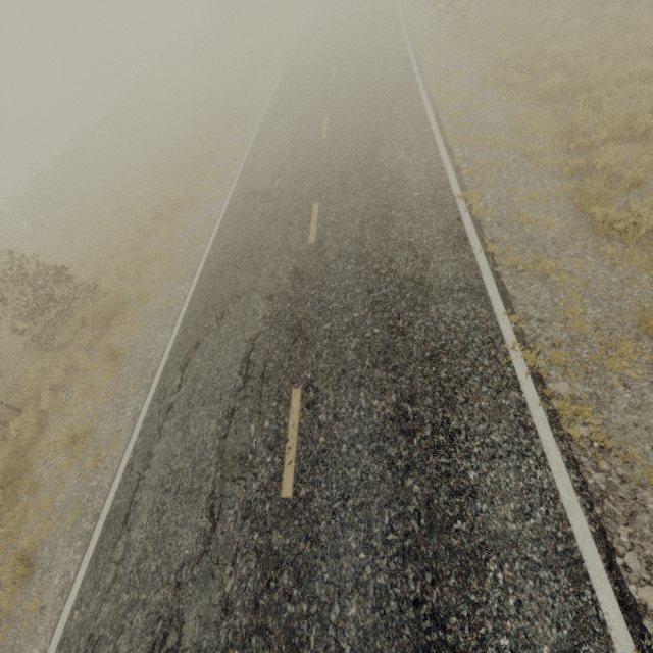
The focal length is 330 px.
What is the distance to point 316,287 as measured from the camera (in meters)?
7.30

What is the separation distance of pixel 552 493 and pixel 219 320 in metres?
6.90

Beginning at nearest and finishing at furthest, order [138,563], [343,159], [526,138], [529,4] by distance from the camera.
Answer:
[138,563], [526,138], [343,159], [529,4]

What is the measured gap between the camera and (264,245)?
9031mm

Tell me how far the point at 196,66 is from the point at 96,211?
2446cm

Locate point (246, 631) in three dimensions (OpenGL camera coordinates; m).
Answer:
(-0.99, -3.77, -4.05)

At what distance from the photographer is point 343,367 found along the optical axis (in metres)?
5.84

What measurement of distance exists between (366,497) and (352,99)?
47.2 ft

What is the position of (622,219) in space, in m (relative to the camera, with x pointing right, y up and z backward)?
(5.26, 1.89, -5.79)

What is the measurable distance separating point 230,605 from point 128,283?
389 inches

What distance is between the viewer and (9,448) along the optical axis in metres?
7.65

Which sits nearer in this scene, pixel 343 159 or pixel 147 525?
pixel 147 525

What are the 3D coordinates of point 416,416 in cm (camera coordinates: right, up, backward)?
(136, -136, -493)

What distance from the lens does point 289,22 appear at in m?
29.4

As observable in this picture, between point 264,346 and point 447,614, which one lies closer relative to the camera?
point 447,614

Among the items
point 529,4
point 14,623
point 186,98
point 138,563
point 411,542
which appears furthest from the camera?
point 186,98

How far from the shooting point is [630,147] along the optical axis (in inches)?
276

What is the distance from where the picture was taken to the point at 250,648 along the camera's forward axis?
3.94 meters

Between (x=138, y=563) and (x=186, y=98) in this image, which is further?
(x=186, y=98)

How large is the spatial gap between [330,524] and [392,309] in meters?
3.74

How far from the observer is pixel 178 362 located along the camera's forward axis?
7520mm
